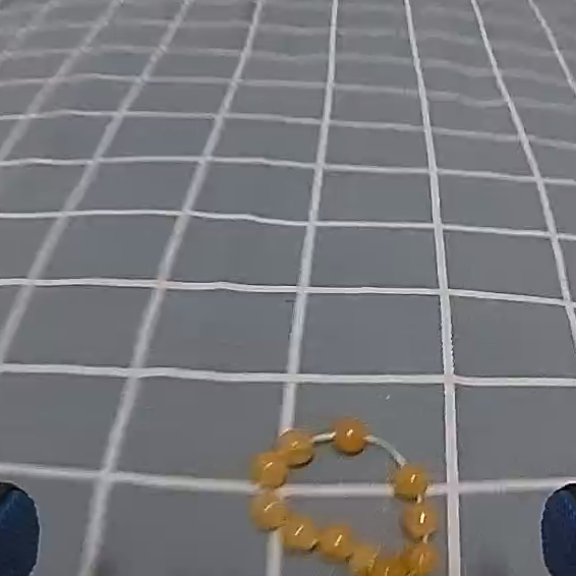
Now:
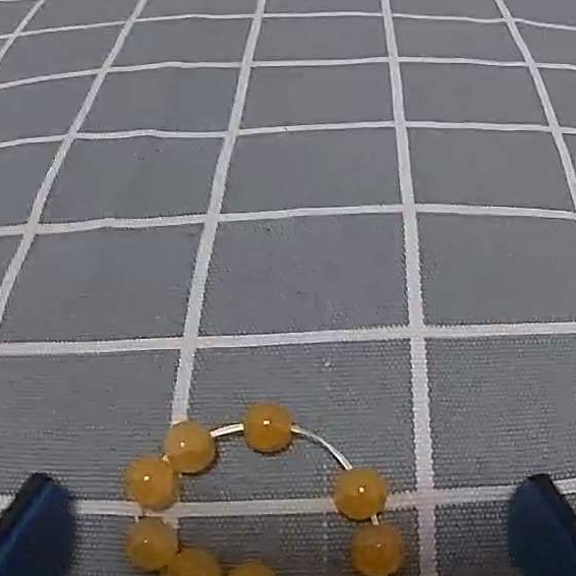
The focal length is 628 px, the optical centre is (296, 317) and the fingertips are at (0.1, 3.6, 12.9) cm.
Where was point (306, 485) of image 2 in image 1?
[375, 476]
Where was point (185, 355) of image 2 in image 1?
[289, 386]
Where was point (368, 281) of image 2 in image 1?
[416, 342]
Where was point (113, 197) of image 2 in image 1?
[225, 267]
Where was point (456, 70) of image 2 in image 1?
[480, 182]
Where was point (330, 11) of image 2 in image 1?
[382, 122]
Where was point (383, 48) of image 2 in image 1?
[424, 158]
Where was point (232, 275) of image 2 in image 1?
[320, 332]
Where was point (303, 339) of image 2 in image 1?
[372, 380]
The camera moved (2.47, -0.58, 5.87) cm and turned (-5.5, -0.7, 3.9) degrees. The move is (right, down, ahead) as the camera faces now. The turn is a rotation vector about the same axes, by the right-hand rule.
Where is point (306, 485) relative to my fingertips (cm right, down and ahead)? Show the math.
Match in image 1: (375, 476)
Lens distortion: small
Corrected for the turn = (375, 476) rotated by (5.5, 0.7, -3.9) degrees = (390, 408)
Parallax in x = 390 − 306 = 84 px
Pixels from centre = 390 − 296 = 94 px
Depth = (focal length × move right − pixels from centre × move ahead) / parallax = (628 × 2.47 − 94 × 5.87) / 84 = (1551.16 − 551.78) / 84 = 999.38 / 84 = 11.9 cm
Right of the camera = (x − centre x) × depth / focal length = (306 − 296) × 11.9 / 628 = 0.2 cm
Down from the camera = (y − centre y) × depth / focal length = (485 − 317) × 11.9 / 628 = 3.2 cm
Offset = (right, down, depth) − fingertips = (0.2, 3.2, 11.9) − (0.1, 3.6, 12.9) = (0.1, -0.4, -1.0) cm
If I closed now, would that point be between the fingertips? yes
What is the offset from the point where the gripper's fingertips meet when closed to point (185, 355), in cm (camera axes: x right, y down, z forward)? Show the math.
Match in image 1: (289, 386)
Lens distortion: small
Corrected for the turn = (289, 386) rotated by (5.5, 0.7, -3.9) degrees = (299, 326)
Parallax in x = 299 − 185 = 114 px
Pixels from centre = 299 − 296 = 3 px
Depth = (focal length × move right − pixels from centre × move ahead) / parallax = (628 × 2.47 − 3 × 5.87) / 114 = (1551.16 − 17.61) / 114 = 1533.55 / 114 = 13.5 cm
Right of the camera = (x − centre x) × depth / focal length = (185 − 296) × 13.5 / 628 = -2.4 cm
Down from the camera = (y − centre y) × depth / focal length = (355 − 317) × 13.5 / 628 = 0.8 cm
Offset = (right, down, depth) − fingertips = (-2.4, 0.8, 13.5) − (0.1, 3.6, 12.9) = (-2.5, -2.8, 0.6) cm
If I closed now, would that point be between the fingertips? no
